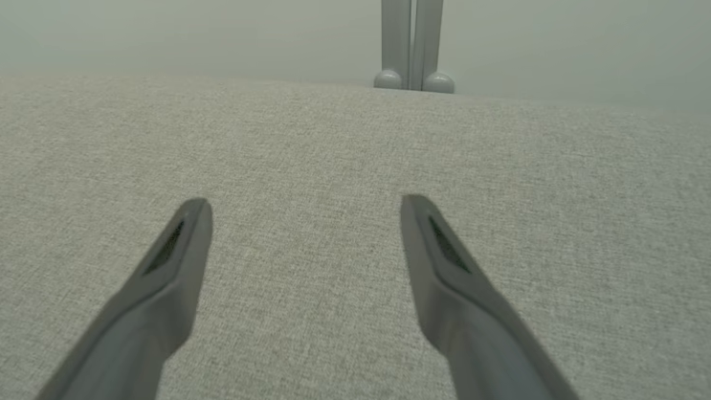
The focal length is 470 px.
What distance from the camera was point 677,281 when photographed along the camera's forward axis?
8.42 inches

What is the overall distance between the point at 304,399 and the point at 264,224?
9.2 centimetres

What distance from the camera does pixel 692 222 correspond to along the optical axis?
0.792 feet

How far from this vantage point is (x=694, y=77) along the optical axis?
0.568 m

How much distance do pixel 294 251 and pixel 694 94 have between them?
1.843ft

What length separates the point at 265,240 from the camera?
0.756ft

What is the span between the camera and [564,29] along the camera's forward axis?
56.8 cm

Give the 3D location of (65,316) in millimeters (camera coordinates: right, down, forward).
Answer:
(-129, 53, 199)

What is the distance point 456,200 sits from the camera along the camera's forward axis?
252mm

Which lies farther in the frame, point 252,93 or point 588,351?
point 252,93

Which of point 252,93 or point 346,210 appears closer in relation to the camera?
point 346,210

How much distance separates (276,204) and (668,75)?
1.738ft

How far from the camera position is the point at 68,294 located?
20.7 centimetres

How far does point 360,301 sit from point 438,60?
0.497 m

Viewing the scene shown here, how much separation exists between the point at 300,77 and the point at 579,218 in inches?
20.81

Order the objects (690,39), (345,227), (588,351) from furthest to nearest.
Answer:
(690,39) > (345,227) > (588,351)

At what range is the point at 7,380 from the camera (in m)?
0.177

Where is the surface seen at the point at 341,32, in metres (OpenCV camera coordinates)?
(-0.019, -0.228, 0.636)

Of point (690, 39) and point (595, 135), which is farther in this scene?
point (690, 39)

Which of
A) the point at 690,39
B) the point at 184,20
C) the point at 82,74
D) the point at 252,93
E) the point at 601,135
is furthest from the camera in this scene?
the point at 184,20

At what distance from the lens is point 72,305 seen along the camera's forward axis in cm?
20.2

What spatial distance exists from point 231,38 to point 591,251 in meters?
0.604

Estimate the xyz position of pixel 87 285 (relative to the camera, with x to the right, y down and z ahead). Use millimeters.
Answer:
(-126, 41, 211)
